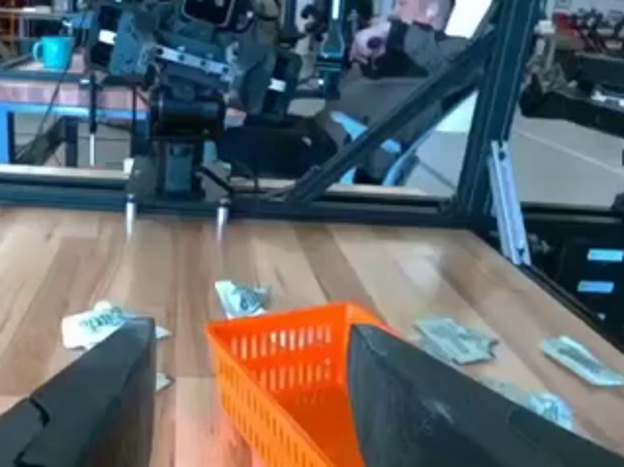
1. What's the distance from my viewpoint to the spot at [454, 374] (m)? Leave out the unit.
0.089
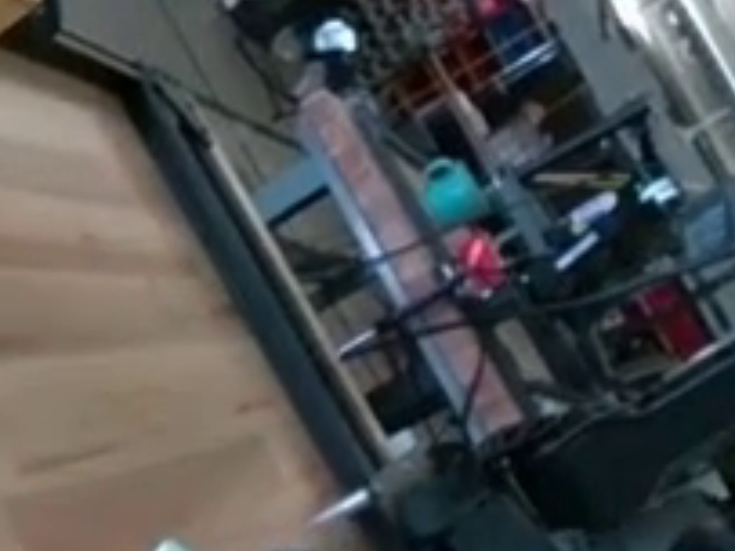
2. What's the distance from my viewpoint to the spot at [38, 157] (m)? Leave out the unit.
0.616
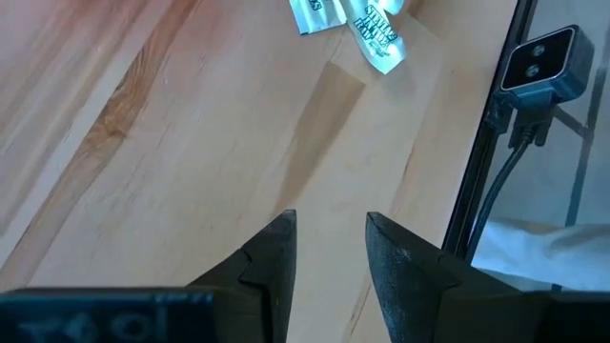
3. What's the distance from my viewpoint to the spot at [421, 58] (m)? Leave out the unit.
0.230
